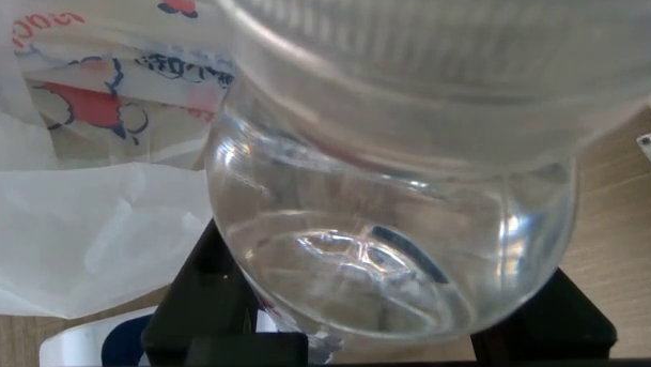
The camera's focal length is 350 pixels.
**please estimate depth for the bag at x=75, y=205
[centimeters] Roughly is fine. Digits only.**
14

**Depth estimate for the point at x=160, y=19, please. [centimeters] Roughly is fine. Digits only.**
27

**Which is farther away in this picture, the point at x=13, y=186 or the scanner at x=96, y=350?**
scanner at x=96, y=350

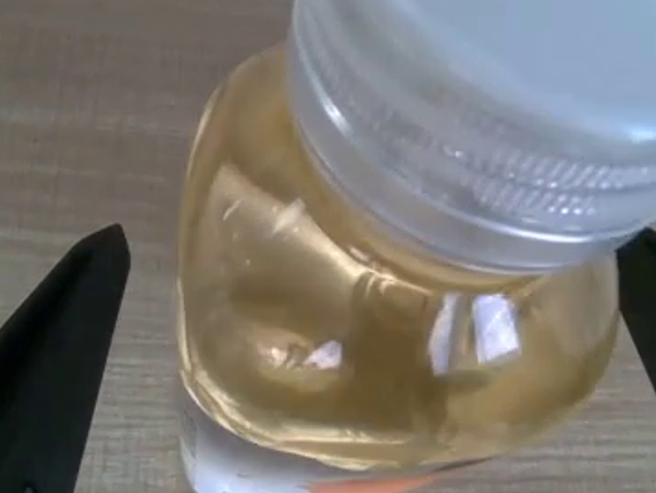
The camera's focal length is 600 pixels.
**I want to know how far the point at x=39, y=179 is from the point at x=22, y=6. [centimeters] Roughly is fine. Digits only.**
9

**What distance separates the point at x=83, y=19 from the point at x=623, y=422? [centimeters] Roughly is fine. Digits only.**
29

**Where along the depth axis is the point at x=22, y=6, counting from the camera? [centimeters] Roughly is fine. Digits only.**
27

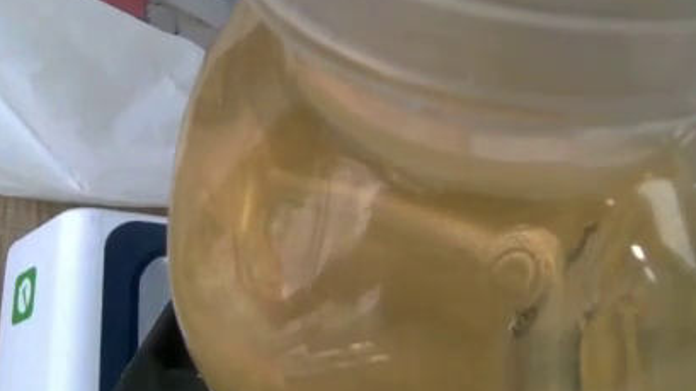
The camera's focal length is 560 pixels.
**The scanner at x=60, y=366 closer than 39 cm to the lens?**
Yes

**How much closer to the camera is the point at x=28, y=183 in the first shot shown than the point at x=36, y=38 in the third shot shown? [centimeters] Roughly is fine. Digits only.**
5

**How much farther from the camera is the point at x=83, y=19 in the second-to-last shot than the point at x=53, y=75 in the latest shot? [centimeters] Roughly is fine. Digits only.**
10

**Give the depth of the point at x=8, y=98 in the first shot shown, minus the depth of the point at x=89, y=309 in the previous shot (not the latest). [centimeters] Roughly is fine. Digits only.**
10

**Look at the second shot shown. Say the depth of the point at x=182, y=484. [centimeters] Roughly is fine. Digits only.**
19

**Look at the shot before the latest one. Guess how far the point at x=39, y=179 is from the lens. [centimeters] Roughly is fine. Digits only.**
23

